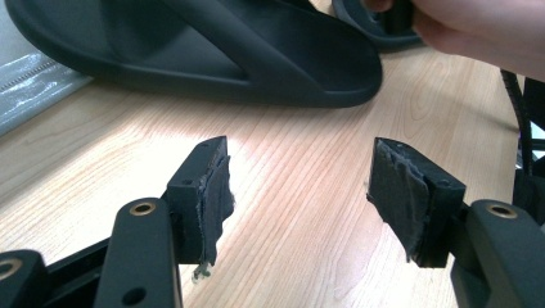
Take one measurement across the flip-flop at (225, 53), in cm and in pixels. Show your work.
Physical size ≈ 28.3 cm
Edges: (45, 53), (378, 53)
Apparent size = 378 − 45 = 333 px
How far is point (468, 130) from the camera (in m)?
0.314
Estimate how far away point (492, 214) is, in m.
0.066
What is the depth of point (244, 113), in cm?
23.7
